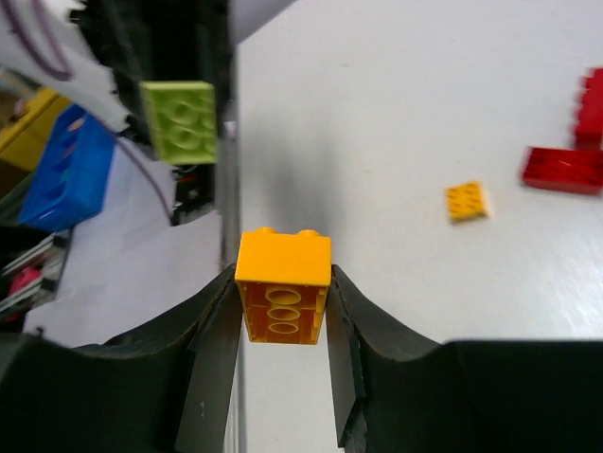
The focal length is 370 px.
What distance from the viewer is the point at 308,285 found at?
12.2 cm

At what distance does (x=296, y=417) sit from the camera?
1.237 feet

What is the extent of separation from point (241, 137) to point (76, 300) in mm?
478

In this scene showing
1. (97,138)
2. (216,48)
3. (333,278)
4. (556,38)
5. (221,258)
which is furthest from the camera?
(97,138)

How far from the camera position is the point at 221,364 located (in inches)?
4.00

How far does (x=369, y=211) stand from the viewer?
0.426 m

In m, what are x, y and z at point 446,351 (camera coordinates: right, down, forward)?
(0.014, 0.012, 0.036)

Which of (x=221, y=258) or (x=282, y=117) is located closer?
(x=221, y=258)

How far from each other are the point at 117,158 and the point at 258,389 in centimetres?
72.4

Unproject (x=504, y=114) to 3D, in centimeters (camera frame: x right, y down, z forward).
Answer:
(20.8, -11.5, 37.8)

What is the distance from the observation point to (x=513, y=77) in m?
0.388

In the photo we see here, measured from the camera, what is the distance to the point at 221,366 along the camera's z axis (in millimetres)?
103

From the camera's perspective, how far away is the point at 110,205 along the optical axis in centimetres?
82.7

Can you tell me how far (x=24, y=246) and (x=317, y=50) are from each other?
8.562 ft

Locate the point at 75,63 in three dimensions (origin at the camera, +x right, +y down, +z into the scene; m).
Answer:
(-0.290, -0.208, 0.474)

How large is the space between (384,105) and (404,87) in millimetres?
32

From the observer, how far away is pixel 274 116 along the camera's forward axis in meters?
0.604

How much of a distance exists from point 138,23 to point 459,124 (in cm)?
32.6

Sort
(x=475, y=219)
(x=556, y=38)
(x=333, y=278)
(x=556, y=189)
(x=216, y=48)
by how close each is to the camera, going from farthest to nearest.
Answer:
(x=556, y=38)
(x=475, y=219)
(x=556, y=189)
(x=216, y=48)
(x=333, y=278)

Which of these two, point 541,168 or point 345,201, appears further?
point 345,201

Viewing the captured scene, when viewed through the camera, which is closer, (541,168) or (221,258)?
(541,168)

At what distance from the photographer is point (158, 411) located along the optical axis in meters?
0.060

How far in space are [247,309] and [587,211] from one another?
30.7 cm
